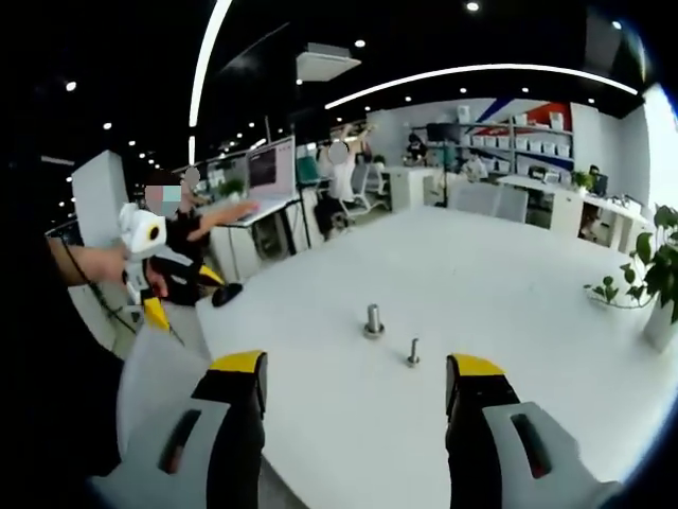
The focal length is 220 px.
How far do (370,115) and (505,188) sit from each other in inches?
205.03

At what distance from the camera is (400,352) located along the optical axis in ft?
1.14

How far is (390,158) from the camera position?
4.98m

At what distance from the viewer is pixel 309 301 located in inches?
20.34

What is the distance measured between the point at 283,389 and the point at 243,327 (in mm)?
205

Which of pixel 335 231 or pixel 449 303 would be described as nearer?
pixel 449 303

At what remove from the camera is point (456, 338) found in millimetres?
350

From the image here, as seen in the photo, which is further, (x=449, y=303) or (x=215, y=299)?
(x=215, y=299)

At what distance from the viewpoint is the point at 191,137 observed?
3363mm

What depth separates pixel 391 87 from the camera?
4308 mm

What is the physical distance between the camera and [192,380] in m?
0.30

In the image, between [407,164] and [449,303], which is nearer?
[449,303]

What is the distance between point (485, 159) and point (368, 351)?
16.839 feet

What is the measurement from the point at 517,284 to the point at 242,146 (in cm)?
504.2

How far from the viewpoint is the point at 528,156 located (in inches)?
127.31

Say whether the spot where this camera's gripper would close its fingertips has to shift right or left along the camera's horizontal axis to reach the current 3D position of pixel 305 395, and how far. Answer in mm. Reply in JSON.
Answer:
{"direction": "left", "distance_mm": 66}

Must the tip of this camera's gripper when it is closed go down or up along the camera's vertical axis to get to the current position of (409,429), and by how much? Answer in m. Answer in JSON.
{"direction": "down", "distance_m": 0.157}

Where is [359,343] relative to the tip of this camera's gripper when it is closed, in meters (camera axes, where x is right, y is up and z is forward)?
(0.018, -0.088, 0.258)

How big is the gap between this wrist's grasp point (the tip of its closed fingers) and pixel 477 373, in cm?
7.3

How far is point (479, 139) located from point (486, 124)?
428 millimetres

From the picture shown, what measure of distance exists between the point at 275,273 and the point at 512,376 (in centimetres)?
65.5

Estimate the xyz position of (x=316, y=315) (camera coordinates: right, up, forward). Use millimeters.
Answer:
(-66, -120, 468)

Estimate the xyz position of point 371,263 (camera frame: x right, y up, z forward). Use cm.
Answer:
(7.1, -1.3, 65.6)

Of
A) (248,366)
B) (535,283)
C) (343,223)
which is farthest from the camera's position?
(343,223)

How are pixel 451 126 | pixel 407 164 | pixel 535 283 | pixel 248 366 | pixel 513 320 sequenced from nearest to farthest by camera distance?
pixel 248 366
pixel 513 320
pixel 535 283
pixel 451 126
pixel 407 164

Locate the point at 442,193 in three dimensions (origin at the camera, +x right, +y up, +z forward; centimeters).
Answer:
(174.2, 120.1, 374.2)

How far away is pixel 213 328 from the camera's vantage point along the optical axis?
17.65 inches
